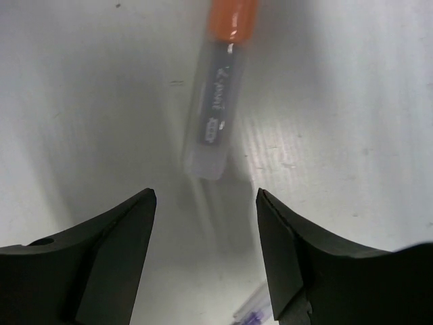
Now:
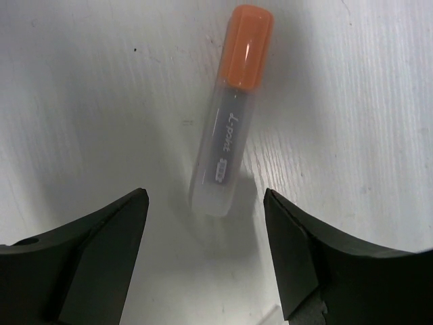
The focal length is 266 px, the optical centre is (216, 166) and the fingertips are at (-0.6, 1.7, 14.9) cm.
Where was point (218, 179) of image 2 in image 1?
[209, 140]
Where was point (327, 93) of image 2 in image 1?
[326, 46]
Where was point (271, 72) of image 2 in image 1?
[264, 24]
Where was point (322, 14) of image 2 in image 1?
out of view
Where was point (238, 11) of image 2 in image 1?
out of view
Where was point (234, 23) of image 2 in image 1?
out of view
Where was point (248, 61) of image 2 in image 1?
[237, 10]
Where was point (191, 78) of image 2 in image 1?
[178, 33]
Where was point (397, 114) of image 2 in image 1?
[402, 67]
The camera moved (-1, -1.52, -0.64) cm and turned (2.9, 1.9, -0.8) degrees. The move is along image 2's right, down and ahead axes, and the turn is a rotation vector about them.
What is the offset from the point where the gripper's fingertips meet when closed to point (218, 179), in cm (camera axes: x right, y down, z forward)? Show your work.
In image 1: (209, 140)
Lens distortion: small
With the camera's turn undone = (209, 140) rotated by (-2.9, -1.9, 0.8) degrees = (200, 153)
Parallax in y = 153 - 179 = -26 px
Pixels from centre = 153 - 166 = -13 px
Depth = (focal length × move down - pixels from centre × move ahead) / parallax = (266 × (-1.52) - (-13) × (-0.64)) / (-26) = (-404.32 - 8.32) / (-26) = -412.64 / (-26) = 15.9 cm
Right of the camera = (x - centre x) × depth / focal length = (218 - 216) × 15.9 / 266 = 0.1 cm
Down from the camera = (y - centre y) × depth / focal length = (179 - 166) × 15.9 / 266 = 0.8 cm
Offset = (right, down, depth) - fingertips = (0.1, 0.8, 15.9) - (-0.6, 1.7, 14.9) = (0.7, -0.9, 1.0) cm
Between the fingers? maybe
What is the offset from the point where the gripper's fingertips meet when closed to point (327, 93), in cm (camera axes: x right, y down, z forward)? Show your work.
In image 1: (326, 46)
Lens distortion: small
With the camera's turn undone = (326, 46) rotated by (-2.9, -1.9, 0.8) degrees = (315, 65)
Parallax in y = 65 - 93 = -28 px
Pixels from centre = 65 - 166 = -101 px
Depth = (focal length × move down - pixels from centre × move ahead) / parallax = (266 × (-1.52) - (-101) × (-0.64)) / (-28) = (-404.32 - 64.64) / (-28) = -468.96 / (-28) = 16.7 cm
Right of the camera = (x - centre x) × depth / focal length = (327 - 216) × 16.7 / 266 = 7.0 cm
Down from the camera = (y - centre y) × depth / focal length = (93 - 166) × 16.7 / 266 = -4.6 cm
Offset = (right, down, depth) - fingertips = (7.0, -4.6, 16.7) - (-0.6, 1.7, 14.9) = (7.6, -6.3, 1.8) cm
Between the fingers? no
